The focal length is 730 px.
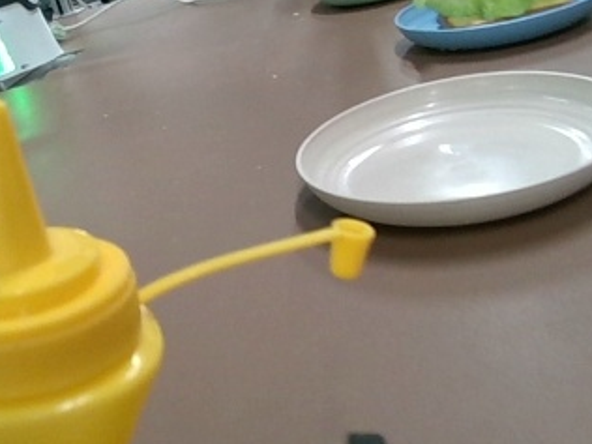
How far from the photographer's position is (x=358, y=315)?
1.133 ft

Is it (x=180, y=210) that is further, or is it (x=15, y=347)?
(x=180, y=210)

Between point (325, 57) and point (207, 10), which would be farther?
point (207, 10)

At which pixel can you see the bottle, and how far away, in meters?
(34,379), 0.109 meters

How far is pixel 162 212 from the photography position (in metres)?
0.50

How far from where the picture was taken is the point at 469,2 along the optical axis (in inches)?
26.98

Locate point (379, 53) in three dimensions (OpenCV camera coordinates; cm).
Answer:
(8.3, -17.2, 74.4)

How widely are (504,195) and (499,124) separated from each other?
5.47 inches

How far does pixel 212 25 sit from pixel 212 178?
0.63m

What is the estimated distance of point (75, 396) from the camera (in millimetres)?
112

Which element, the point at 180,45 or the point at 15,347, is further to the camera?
the point at 180,45

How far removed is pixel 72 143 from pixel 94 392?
63.3cm

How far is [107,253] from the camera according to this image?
0.12m

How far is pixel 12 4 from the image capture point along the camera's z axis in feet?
3.53

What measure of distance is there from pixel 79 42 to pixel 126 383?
1283 millimetres

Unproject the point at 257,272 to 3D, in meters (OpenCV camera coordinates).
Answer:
(-0.022, 0.028, 0.402)

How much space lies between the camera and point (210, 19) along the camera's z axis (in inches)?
45.80

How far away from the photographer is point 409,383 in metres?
0.30
